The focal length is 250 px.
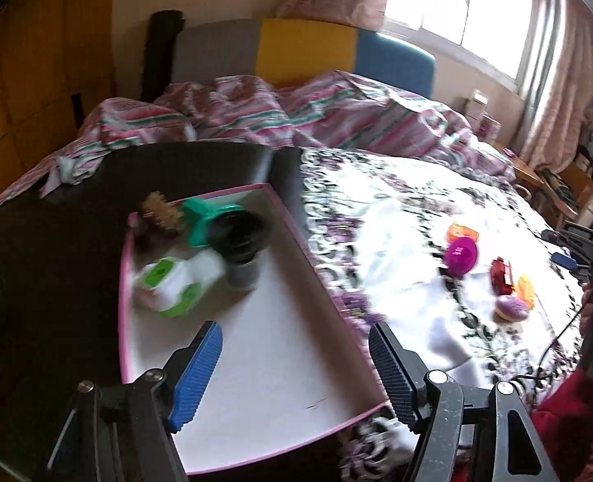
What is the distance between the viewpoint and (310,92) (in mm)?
716

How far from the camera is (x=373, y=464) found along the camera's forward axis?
0.474 feet

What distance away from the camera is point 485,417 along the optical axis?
50mm

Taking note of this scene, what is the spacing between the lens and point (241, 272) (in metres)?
0.23

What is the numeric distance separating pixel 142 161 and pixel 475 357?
65.3 centimetres

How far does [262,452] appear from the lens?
5.60 inches

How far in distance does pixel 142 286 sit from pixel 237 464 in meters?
0.17

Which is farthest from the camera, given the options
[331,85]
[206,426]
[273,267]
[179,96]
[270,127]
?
[179,96]

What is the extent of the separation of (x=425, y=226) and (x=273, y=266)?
0.873ft

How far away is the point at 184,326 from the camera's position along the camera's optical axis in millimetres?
214

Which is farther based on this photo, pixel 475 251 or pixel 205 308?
pixel 475 251

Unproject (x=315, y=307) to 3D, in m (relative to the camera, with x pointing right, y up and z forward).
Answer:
(0.019, -0.065, 0.243)

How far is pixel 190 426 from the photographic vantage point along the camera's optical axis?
14.9cm

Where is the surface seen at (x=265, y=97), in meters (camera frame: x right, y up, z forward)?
(-0.090, 0.432, 0.674)

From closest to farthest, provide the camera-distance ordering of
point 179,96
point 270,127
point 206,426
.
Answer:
1. point 206,426
2. point 270,127
3. point 179,96

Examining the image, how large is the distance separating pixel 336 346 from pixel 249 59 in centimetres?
102.5

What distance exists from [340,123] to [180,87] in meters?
0.67

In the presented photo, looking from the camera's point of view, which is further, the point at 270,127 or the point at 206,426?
the point at 270,127

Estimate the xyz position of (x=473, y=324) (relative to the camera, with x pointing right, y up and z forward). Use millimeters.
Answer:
(223, -100, 248)

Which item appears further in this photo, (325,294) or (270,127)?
(270,127)

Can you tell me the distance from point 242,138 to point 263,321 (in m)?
0.49

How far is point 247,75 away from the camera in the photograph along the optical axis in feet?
2.56

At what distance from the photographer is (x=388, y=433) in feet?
0.52
